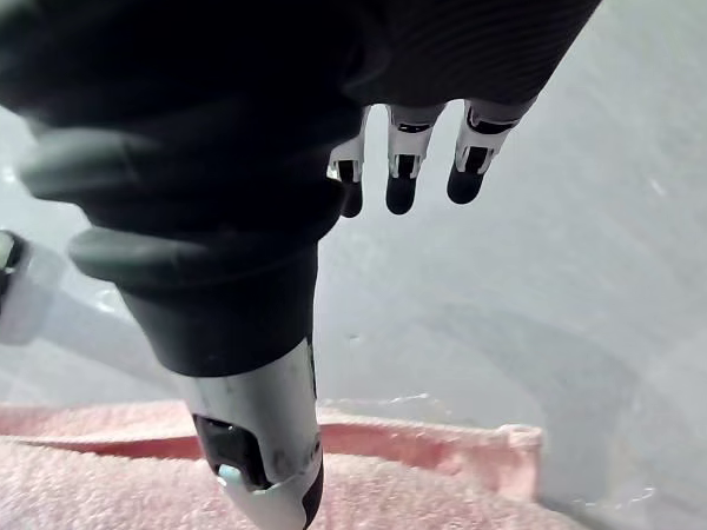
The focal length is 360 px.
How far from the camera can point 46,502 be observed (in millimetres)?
182

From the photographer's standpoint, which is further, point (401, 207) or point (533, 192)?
point (533, 192)

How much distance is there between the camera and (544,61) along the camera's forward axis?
0.251 ft

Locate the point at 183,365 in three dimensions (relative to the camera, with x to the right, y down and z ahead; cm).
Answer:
(-3.0, 1.8, 6.2)

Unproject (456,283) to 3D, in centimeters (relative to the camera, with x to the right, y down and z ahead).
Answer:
(7.8, 1.4, 26.7)

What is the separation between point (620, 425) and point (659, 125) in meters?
0.301

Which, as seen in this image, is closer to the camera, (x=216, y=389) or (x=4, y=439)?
(x=216, y=389)

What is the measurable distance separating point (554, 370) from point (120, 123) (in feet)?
0.954

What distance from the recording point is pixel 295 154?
5.1 centimetres

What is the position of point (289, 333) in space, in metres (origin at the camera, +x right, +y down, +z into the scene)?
(-0.012, 0.013, 0.065)

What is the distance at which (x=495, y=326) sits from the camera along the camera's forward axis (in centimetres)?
26.0

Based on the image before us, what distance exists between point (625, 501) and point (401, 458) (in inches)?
6.25

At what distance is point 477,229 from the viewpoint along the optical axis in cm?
28.7

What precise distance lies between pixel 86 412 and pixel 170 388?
0.152ft

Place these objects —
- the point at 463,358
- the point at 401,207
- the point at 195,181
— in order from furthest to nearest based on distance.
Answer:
the point at 463,358
the point at 401,207
the point at 195,181

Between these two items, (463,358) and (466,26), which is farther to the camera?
(463,358)

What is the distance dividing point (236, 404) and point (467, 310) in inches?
8.80

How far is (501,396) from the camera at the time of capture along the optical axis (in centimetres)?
24.3

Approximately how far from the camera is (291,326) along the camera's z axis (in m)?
0.065

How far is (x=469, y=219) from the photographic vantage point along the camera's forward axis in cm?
28.8

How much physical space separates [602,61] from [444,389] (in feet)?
1.256

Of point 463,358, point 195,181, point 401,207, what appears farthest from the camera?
point 463,358

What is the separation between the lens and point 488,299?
0.267m
